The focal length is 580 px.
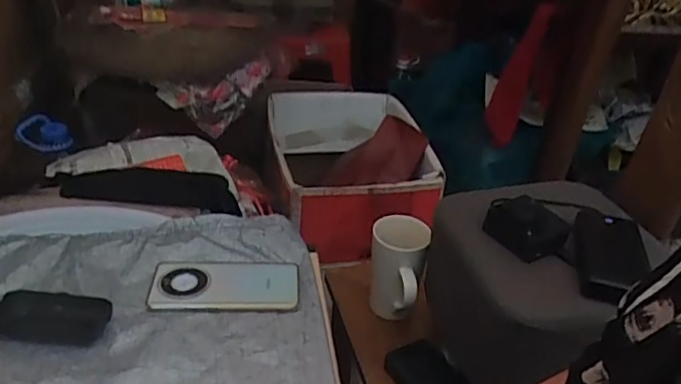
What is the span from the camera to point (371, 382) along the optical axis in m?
0.775

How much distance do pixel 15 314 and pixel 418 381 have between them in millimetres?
491

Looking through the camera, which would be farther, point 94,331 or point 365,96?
point 365,96

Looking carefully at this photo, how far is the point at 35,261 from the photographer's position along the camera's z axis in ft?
2.146

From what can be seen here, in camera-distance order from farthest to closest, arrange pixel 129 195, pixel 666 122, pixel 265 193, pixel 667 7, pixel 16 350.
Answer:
1. pixel 667 7
2. pixel 265 193
3. pixel 129 195
4. pixel 666 122
5. pixel 16 350

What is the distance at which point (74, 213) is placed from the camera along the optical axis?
0.801m

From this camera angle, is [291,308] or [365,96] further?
[365,96]

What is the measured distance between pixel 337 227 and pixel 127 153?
479 millimetres

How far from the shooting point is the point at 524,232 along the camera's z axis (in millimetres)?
700

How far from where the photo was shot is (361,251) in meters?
1.375

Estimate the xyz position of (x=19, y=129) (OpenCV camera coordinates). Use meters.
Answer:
(-0.666, -0.130, 1.209)

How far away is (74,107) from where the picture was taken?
1.321m

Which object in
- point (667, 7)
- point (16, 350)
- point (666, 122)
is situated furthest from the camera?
point (667, 7)

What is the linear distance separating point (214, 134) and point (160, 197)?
401mm

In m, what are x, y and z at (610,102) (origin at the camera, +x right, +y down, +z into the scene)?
(1.019, -0.340, 2.203)

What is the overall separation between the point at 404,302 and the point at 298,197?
0.459m

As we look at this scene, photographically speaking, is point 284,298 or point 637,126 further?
point 637,126

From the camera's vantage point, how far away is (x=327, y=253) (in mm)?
1356

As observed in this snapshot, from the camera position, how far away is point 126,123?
127.9 centimetres

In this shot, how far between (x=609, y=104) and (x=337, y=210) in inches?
55.42

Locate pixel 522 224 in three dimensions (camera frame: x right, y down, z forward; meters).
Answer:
(0.220, 0.039, 0.703)

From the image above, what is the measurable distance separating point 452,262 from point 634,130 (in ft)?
4.825

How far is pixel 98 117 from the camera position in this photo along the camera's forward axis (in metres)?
1.300
